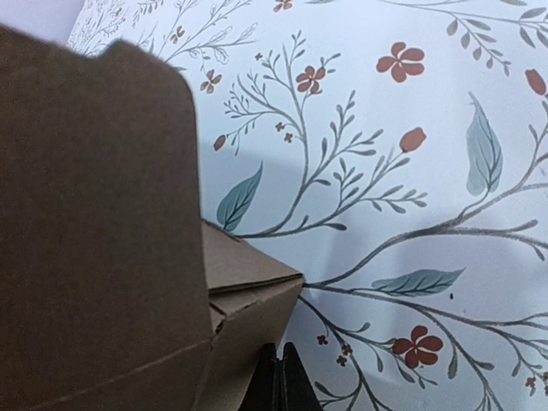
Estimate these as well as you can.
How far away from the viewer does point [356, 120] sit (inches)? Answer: The camera is 3.8 in from point [356, 120].
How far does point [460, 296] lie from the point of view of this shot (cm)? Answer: It's about 7.3 cm away.
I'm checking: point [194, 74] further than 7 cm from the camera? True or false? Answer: true
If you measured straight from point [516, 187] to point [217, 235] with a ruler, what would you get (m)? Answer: 0.108 m or so.
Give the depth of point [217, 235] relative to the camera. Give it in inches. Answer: About 4.6 in.
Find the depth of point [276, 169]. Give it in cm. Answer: Its depth is about 11.2 cm.
